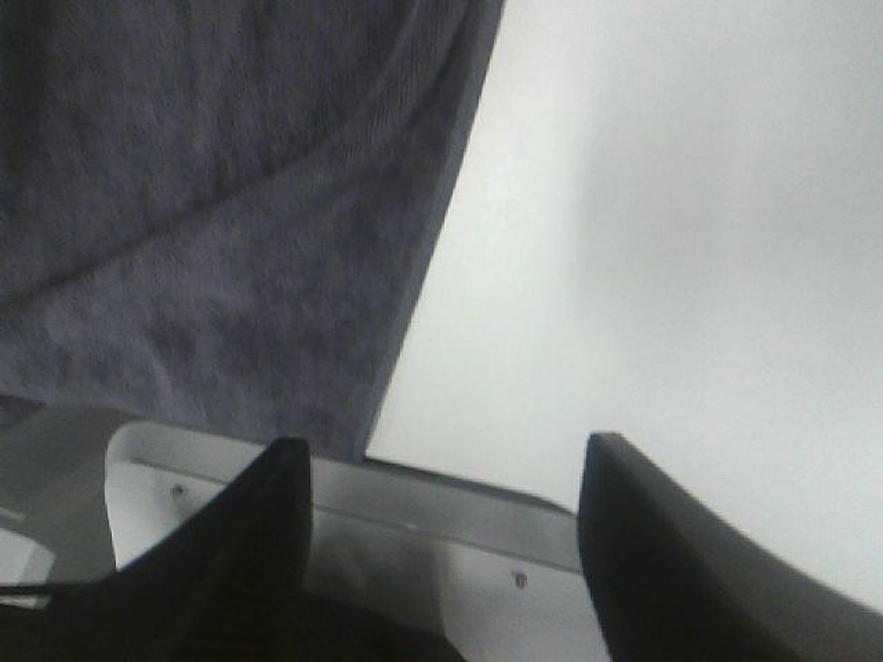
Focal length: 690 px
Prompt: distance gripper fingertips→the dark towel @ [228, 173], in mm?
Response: 166 mm

